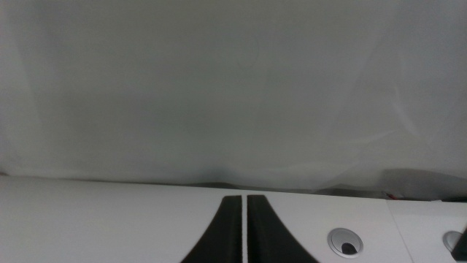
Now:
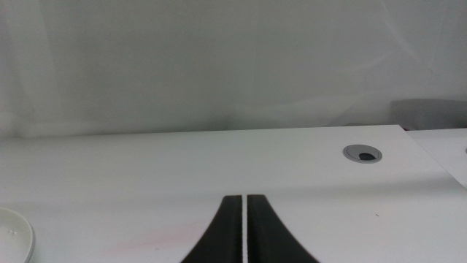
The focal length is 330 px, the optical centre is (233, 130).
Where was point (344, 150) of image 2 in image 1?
[328, 235]
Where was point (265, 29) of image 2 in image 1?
[266, 105]
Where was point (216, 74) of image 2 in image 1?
[210, 139]
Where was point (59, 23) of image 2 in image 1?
[46, 86]
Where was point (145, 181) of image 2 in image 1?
out of view
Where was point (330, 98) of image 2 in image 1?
[324, 165]
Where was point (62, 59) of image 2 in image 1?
[49, 117]
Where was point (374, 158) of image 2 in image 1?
[355, 252]
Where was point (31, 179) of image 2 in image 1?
[19, 248]
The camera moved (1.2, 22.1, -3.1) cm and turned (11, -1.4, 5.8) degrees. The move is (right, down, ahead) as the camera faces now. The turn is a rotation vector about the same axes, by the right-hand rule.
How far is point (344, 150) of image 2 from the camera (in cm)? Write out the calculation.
In image 1: (328, 235)
Lens distortion: small
With the camera's turn undone = (328, 235) rotated by (-11, 1.4, -5.8) degrees = (360, 299)
Shift in y = 299 − 150 = 149 px
Pixels from centre = 299 − 130 = 169 px
Depth = (focal length × move down − pixels from centre × move ahead) ÷ shift = (330 × 22.1 − 169 × (-3.1)) ÷ 149 = (7293 − (-523.9)) ÷ 149 = 7816.9 ÷ 149 = 52.5 cm
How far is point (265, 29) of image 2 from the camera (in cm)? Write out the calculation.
In image 1: (266, 105)
Lens distortion: small
With the camera's turn undone = (266, 105) rotated by (-11, 1.4, -5.8) degrees = (275, 165)
Shift in y = 165 − 29 = 136 px
Pixels from centre = 165 − 130 = 35 px
Depth = (focal length × move down − pixels from centre × move ahead) ÷ shift = (330 × 22.1 − 35 × (-3.1)) ÷ 136 = (7293 − (-108.5)) ÷ 136 = 7401.5 ÷ 136 = 54.4 cm
